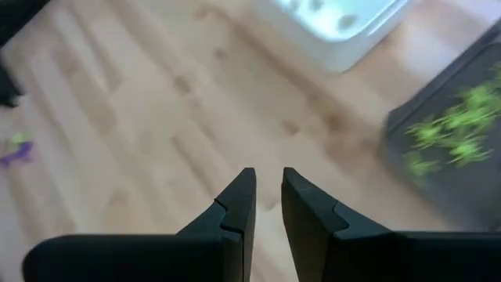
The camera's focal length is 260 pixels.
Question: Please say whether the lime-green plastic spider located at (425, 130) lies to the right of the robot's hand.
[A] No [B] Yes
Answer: B

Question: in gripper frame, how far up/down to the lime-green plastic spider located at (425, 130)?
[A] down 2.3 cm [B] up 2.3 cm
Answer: A

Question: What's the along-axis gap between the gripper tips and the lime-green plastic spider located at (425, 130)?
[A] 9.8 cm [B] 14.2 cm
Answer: B

